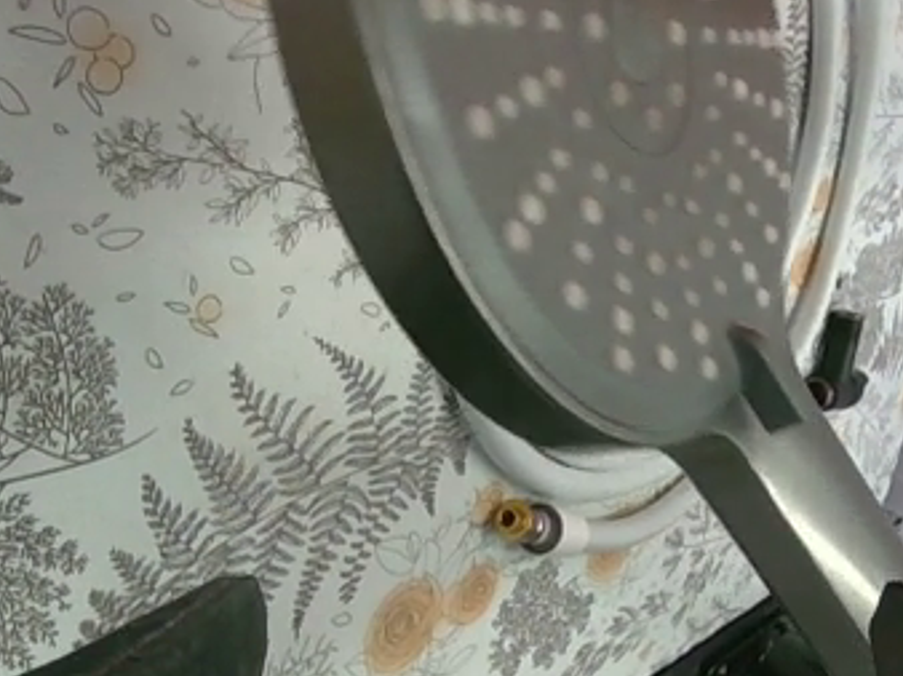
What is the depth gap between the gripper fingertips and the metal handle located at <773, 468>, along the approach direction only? 0.033 meters
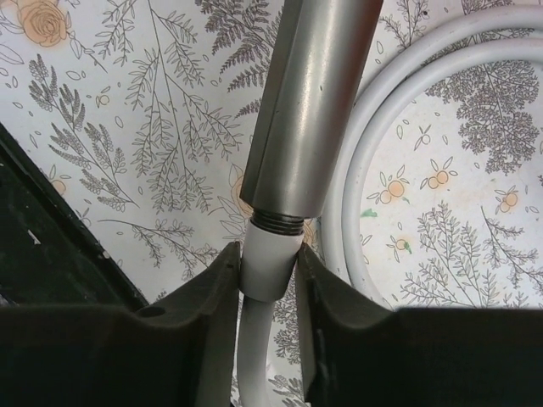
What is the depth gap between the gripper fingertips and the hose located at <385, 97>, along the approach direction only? 0.119 meters
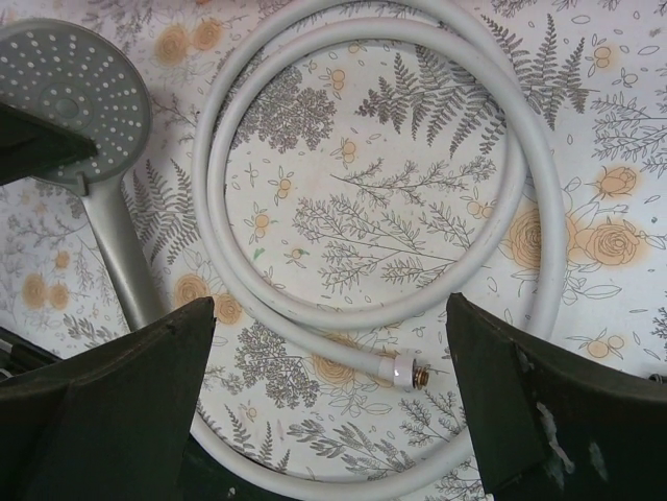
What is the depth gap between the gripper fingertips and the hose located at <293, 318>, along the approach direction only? 0.090 meters
